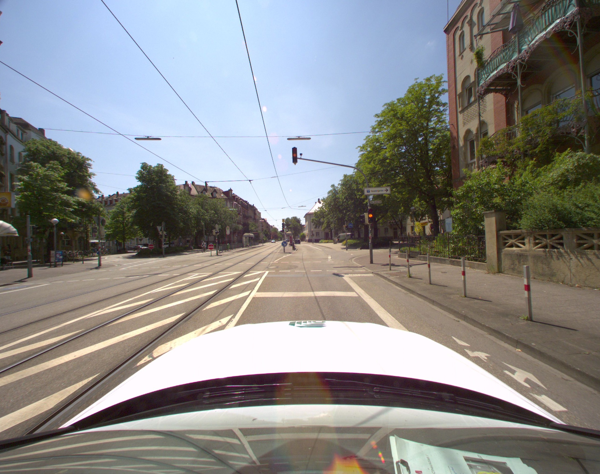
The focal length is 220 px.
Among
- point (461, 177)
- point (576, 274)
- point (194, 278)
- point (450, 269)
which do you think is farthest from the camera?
point (461, 177)

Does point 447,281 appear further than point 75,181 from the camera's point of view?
No

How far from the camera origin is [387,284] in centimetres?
748

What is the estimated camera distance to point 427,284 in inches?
260

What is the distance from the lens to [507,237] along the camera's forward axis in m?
7.48

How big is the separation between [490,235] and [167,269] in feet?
52.2

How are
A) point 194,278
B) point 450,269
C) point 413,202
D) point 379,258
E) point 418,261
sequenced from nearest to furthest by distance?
point 450,269, point 194,278, point 418,261, point 379,258, point 413,202

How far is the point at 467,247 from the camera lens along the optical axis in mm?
8805

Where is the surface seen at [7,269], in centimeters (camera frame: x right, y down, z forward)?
(-2125, 238, 1605)

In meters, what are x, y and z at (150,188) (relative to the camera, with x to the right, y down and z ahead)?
(-23.23, -7.03, 33.91)

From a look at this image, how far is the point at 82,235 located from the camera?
136ft

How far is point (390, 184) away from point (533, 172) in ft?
31.8

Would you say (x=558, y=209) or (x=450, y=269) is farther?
(x=450, y=269)

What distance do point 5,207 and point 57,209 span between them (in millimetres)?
7272

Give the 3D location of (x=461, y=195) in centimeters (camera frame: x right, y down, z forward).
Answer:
(623, -155, 887)

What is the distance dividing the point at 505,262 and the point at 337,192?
2822 cm

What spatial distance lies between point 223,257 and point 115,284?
48.9 feet

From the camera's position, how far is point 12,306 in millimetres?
5991

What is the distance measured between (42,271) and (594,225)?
26.3 m

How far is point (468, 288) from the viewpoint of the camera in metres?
5.92

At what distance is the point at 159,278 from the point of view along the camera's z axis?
9.79m

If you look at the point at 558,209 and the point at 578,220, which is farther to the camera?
the point at 558,209

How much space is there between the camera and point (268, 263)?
1427cm
